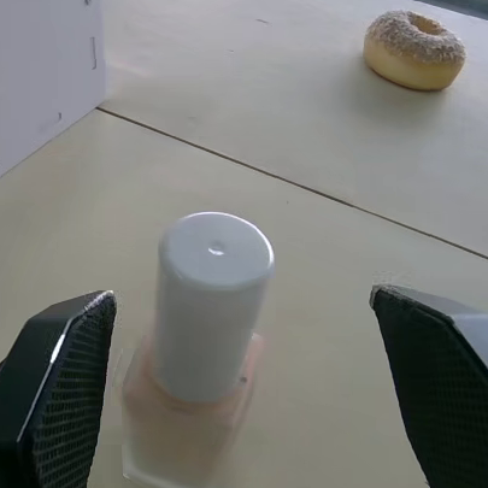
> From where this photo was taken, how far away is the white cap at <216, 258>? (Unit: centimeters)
Somewhere near 9.6 centimeters.
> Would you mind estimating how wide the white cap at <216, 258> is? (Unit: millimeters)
Probably around 22 millimeters.
